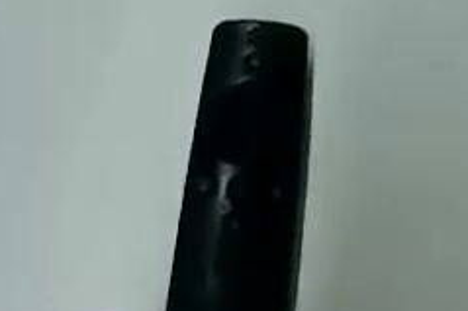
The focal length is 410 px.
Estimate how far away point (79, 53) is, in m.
0.176
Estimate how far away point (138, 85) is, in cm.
16.8
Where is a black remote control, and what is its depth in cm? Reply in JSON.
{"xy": [237, 227], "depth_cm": 12.7}
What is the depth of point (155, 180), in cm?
15.3
